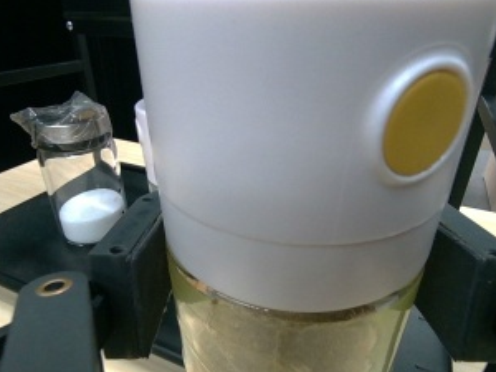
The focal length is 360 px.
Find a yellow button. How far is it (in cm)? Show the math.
Pixel: (425, 123)
Opposite edges: (399, 172), (450, 70)
Span in the image = sqrt((450 - 399)^2 + (172 - 70)^2) = 114 px
Actual span: about 1.2 cm
Depth = focal length * actual span / span in the image = 360 * 1.2 / 114 = 3.8 cm
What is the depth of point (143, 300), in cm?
6.8
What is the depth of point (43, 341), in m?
0.050
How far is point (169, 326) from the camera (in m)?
0.232
